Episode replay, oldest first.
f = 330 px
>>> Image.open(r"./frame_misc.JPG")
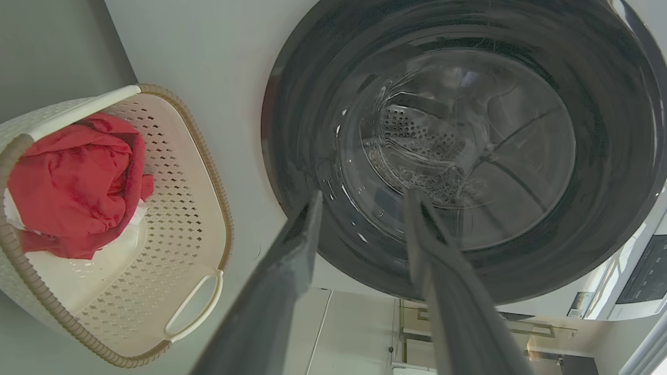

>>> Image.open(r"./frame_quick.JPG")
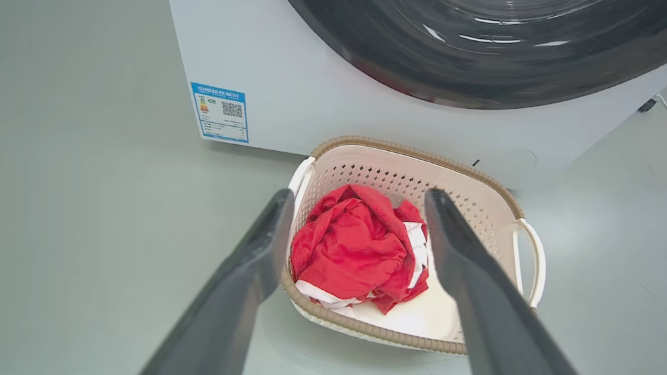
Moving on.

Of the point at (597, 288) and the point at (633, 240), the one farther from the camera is the point at (633, 240).
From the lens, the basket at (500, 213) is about 44.2 centimetres away.
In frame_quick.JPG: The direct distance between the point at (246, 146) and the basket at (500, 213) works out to 41.9 centimetres.
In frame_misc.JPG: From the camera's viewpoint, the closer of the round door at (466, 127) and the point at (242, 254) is the round door at (466, 127).
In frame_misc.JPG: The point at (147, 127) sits 43.6 centimetres from the camera.
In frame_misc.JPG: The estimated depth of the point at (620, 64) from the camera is 28.4 centimetres.
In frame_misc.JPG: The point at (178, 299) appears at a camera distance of 47.4 centimetres.
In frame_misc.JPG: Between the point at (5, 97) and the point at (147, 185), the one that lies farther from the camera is the point at (147, 185).
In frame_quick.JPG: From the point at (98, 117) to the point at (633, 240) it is 110.6 centimetres.
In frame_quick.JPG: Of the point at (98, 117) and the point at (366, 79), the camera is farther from the point at (98, 117).
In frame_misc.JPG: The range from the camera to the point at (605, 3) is 26.1 centimetres.
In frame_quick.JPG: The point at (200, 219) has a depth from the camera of 49.5 centimetres.
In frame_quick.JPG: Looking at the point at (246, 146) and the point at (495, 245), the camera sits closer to the point at (495, 245).
